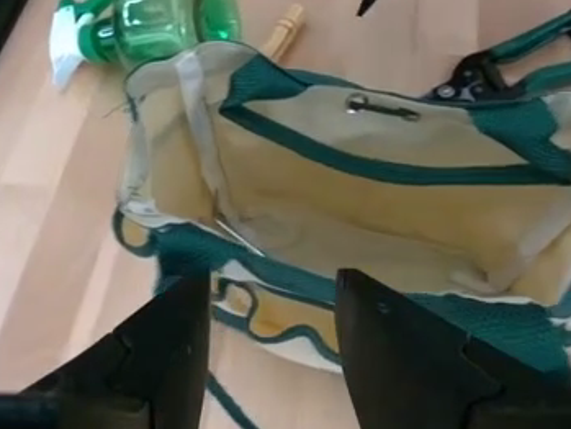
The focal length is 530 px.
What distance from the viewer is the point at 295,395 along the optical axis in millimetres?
299

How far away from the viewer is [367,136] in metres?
0.257

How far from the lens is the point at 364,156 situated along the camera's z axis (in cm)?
26.5

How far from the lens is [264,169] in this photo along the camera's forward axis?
299 millimetres

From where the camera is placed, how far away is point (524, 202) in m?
0.263

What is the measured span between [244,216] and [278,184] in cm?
4.3

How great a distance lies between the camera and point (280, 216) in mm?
344

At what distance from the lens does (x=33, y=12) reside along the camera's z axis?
0.440 m

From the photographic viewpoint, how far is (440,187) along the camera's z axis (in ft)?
0.898

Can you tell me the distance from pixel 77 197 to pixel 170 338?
315mm

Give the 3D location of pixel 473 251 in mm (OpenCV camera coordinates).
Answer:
(106, 21, 317)

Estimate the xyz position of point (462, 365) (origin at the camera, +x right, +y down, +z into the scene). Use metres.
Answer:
(0.022, 0.019, 0.069)

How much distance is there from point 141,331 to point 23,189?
1.097ft

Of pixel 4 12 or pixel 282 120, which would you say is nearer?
pixel 282 120

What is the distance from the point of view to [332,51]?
1.346 ft

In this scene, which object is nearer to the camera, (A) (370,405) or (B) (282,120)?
(A) (370,405)

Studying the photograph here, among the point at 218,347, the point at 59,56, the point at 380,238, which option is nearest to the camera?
the point at 218,347

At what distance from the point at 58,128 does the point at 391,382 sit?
36.7 cm

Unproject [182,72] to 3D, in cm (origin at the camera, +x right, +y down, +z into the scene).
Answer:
(-4.7, -6.4, 23.3)

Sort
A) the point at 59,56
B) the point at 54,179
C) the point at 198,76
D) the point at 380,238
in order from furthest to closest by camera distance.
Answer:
1. the point at 59,56
2. the point at 54,179
3. the point at 380,238
4. the point at 198,76

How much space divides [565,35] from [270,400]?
0.334m

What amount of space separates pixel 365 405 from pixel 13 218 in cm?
33.0

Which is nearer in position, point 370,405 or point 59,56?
point 370,405
